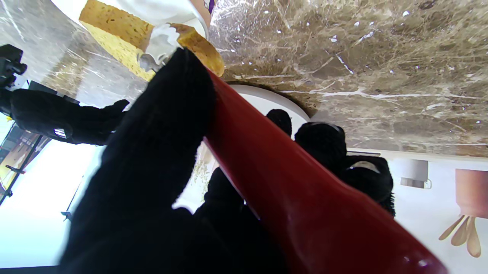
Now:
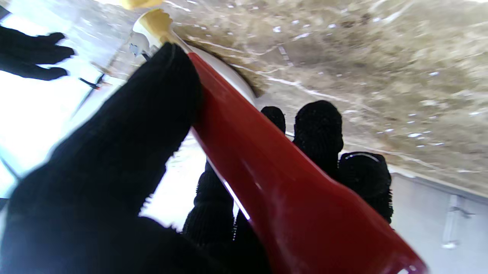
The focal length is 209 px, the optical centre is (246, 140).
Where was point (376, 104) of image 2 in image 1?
[471, 89]
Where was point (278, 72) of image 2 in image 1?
[335, 85]
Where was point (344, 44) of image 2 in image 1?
[422, 30]
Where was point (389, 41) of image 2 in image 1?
[487, 7]
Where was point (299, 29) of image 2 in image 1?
[361, 30]
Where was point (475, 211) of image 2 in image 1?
out of view
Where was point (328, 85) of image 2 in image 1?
[401, 82]
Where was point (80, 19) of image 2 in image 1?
[134, 90]
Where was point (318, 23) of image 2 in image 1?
[386, 16]
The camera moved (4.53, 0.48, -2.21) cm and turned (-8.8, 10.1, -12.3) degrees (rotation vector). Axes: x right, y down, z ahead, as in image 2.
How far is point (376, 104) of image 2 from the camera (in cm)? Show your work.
Same point in image 1: (471, 89)
Lens distortion: too large to triangulate
Depth by eye ≈ 30.1 cm
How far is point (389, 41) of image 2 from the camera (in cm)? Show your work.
Same point in image 1: (487, 7)
Lens distortion: too large to triangulate
Depth by eye ≈ 20.0 cm
